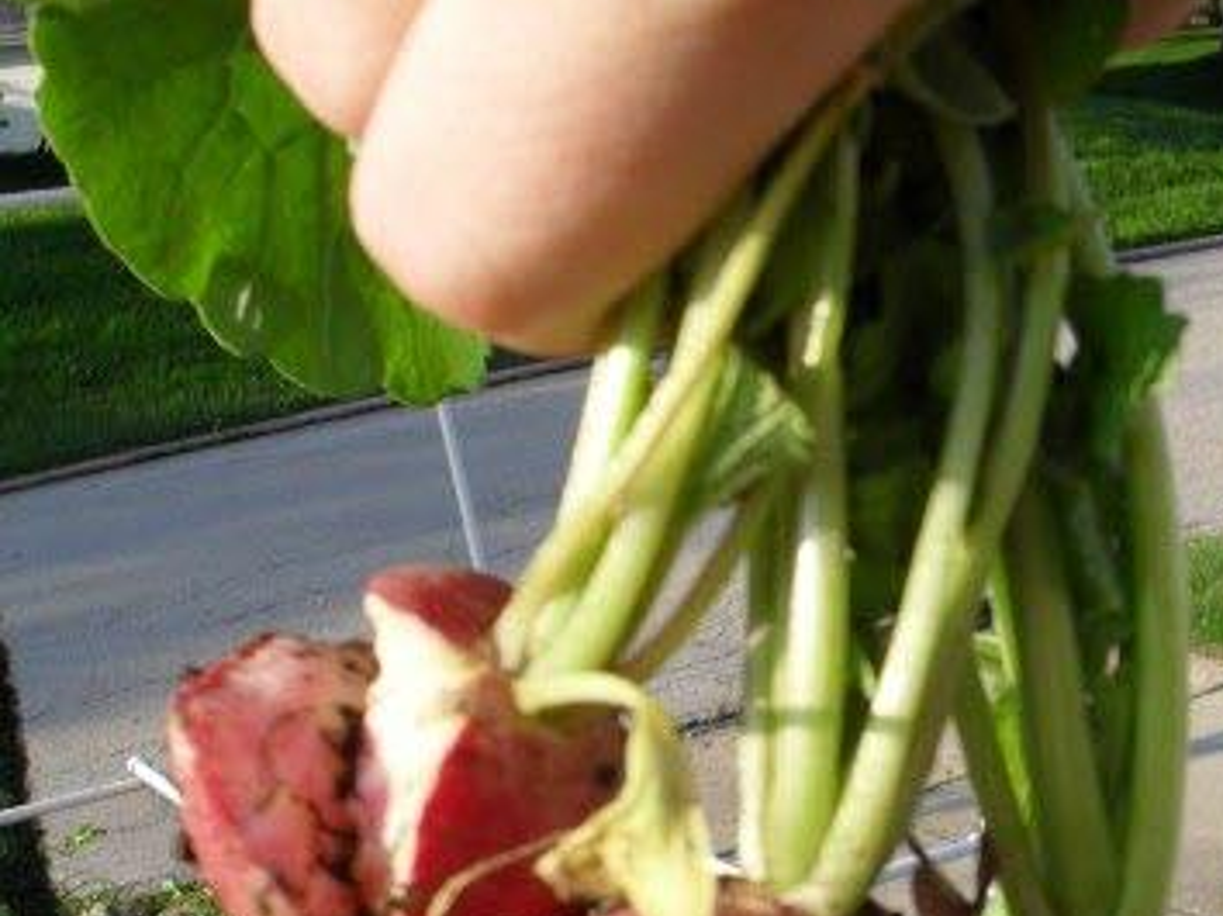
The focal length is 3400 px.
Operator: Compute the depth of the large green leaf seen at 233,184 in camera coordinates. I need it in centimetres. Leave out the unit.
Robot: 26.7
Operator: Which is farther away in this picture, the spot at 785,648 or the spot at 326,202?
Robot: spot at 326,202
Operator: Give me the depth of the green stem seen at 951,509. I need it in centimetres. Leave out the unit.
Robot: 22.4
Operator: how far is it the large green leaf seen at 233,184 to the green stem seen at 951,509
I need it in centimetres. Leave out the unit.
Robot: 7.6
Operator: Distance from camera to the spot at 1103,316: does it exceed 50 cm? Write 1 for yes and 0 for no.
Robot: 0
